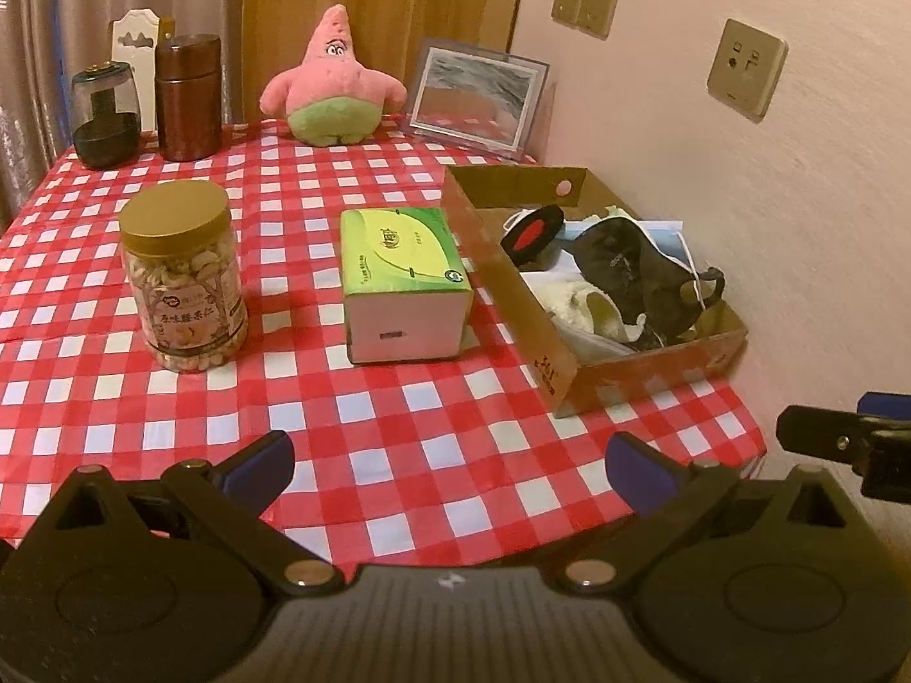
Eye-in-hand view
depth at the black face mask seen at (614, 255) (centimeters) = 43
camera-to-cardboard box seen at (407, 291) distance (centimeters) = 35
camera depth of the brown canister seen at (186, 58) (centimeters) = 54
